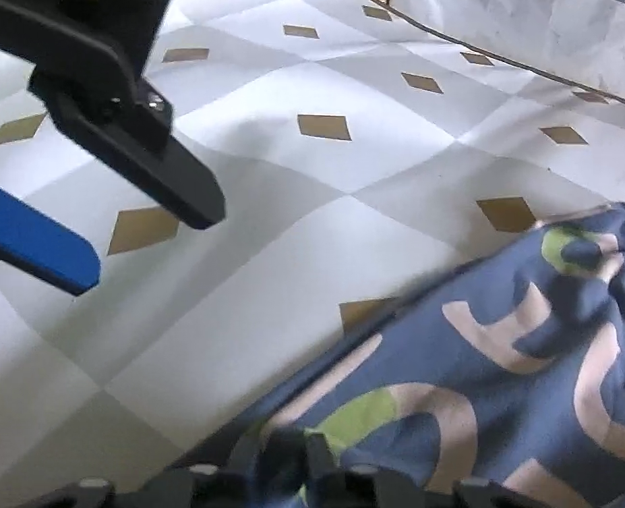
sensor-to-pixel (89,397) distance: 18.9cm
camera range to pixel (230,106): 41.4cm
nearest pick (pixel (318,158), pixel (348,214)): pixel (348,214)
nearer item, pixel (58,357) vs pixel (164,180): pixel (164,180)
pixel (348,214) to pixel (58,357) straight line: 17.6cm
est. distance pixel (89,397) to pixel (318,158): 23.5cm
